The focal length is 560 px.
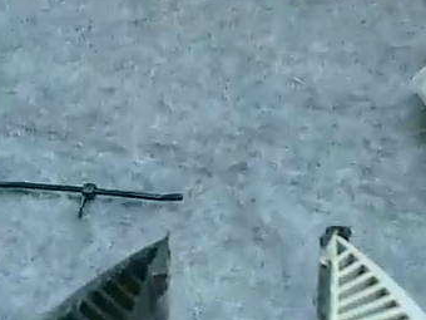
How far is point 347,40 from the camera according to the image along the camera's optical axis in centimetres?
22.0

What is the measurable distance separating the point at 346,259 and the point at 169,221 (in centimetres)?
8.7

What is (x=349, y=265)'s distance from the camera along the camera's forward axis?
12.2cm

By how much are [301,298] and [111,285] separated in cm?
8.6

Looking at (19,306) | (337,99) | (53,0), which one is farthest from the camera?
(53,0)

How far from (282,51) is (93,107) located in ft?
0.249

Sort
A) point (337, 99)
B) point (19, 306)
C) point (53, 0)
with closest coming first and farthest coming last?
point (19, 306)
point (337, 99)
point (53, 0)

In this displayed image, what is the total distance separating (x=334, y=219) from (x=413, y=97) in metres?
0.055

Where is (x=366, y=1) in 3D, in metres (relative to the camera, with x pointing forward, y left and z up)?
(0.226, -0.060, 0.061)

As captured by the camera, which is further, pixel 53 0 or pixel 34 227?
pixel 53 0

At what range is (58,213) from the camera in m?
0.202

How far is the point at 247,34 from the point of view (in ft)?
0.736

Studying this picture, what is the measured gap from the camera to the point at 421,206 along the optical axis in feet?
0.638

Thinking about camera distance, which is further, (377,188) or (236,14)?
(236,14)

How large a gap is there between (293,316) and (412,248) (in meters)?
0.045

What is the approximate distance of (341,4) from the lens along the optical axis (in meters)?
0.226

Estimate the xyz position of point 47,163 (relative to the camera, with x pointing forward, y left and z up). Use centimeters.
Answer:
(21.0, 6.2, -0.1)

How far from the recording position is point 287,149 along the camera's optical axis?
20.5cm

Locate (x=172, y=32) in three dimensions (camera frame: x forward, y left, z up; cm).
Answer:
(22.7, 1.6, 5.1)

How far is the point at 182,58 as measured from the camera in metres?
0.223

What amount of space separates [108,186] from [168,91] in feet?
0.144

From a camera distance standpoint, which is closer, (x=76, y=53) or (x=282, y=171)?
(x=282, y=171)

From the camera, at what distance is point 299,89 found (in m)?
0.214
